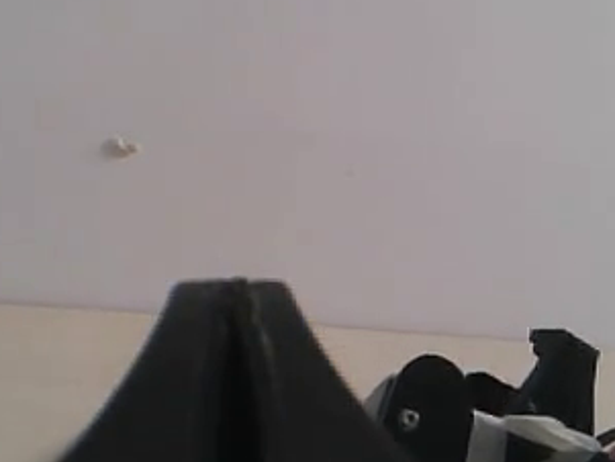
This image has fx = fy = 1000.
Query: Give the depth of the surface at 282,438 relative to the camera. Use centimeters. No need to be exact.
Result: Around 9 centimetres.
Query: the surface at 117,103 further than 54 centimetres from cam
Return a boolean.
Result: True
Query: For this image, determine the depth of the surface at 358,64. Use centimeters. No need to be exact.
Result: 74 centimetres, roughly.
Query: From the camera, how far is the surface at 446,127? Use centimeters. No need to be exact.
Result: It's about 78 centimetres away.
